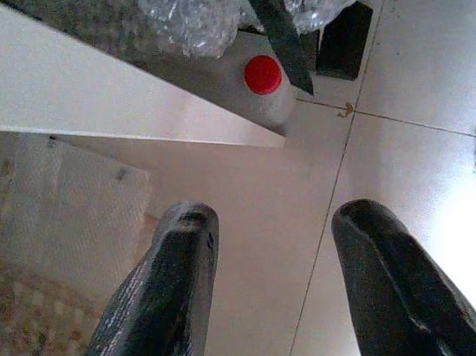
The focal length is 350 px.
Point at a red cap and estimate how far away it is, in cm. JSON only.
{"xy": [264, 75], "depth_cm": 39.8}
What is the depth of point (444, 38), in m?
0.586
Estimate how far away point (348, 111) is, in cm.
62.7
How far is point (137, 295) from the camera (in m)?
0.066
